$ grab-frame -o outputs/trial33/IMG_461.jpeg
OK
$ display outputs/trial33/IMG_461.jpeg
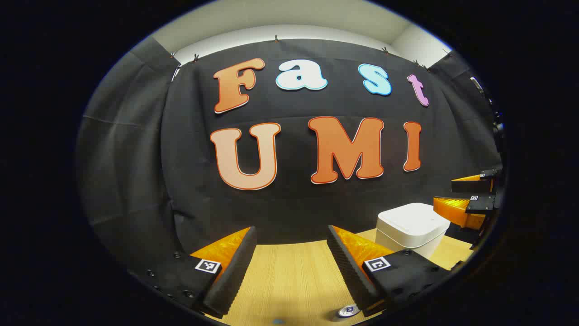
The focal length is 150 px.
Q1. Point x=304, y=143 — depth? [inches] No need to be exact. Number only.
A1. 25

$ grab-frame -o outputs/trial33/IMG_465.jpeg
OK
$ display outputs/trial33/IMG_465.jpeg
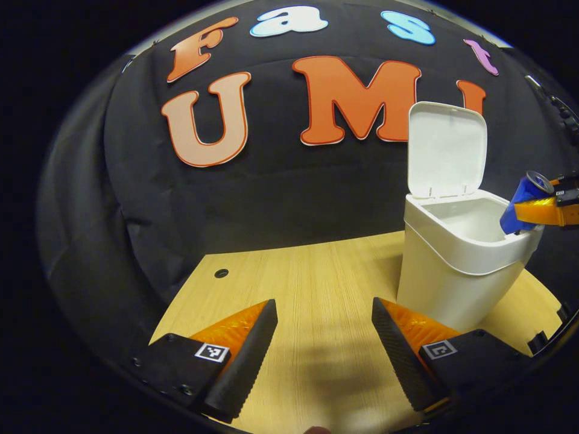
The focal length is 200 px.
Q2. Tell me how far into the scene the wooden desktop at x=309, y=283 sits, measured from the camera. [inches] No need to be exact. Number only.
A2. 22

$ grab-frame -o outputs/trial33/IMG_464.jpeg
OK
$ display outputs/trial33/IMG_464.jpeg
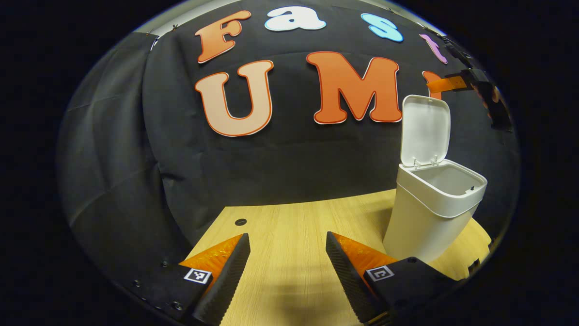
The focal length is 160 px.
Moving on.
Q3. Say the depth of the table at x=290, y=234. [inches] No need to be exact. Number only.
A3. 21

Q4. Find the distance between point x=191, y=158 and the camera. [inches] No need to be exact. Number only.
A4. 24

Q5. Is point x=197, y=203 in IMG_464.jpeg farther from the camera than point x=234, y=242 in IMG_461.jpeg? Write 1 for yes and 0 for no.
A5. 1

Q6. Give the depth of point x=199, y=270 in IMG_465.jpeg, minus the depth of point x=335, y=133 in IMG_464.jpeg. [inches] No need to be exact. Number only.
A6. 5

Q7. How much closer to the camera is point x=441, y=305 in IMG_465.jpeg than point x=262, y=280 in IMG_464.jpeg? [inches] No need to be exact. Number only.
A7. 5

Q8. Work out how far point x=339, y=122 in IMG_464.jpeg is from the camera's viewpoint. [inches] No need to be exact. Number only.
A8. 22

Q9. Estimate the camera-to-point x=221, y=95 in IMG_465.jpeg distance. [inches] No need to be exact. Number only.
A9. 17

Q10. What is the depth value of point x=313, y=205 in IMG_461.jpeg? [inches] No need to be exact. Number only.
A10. 26

